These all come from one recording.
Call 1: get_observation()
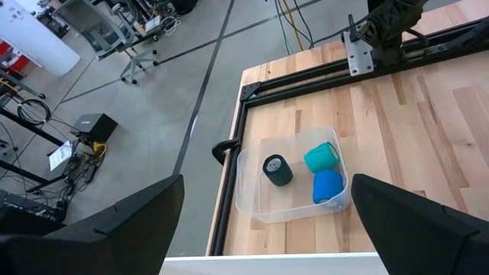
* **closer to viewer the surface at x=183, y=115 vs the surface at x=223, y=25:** The surface at x=183, y=115.
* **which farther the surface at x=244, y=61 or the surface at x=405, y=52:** The surface at x=244, y=61.
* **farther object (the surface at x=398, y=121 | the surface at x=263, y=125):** The surface at x=263, y=125.
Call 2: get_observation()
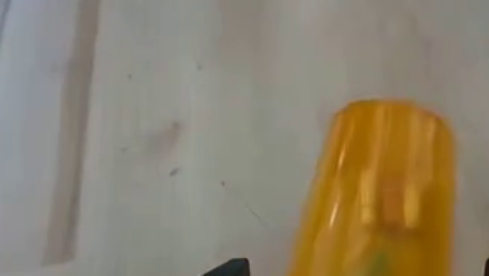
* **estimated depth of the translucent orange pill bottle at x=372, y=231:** 0.10 m.
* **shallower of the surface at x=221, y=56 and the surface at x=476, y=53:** The surface at x=476, y=53.
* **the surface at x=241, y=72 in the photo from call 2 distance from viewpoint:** 0.19 m.
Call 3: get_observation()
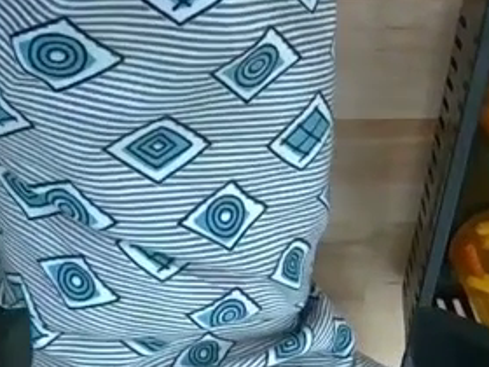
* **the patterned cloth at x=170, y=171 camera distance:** 0.13 m.
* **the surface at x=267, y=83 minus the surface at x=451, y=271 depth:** -0.12 m.
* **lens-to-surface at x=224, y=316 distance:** 0.16 m.
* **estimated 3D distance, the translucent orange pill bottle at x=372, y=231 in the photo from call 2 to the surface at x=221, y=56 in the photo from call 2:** 0.12 m.
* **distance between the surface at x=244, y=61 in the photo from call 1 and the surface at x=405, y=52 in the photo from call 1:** 2.12 m.
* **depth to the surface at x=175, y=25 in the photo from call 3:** 0.11 m.
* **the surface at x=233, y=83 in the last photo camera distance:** 0.13 m.
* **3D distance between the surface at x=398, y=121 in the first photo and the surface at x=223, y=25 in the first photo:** 3.25 m.
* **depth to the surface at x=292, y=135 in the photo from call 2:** 0.17 m.
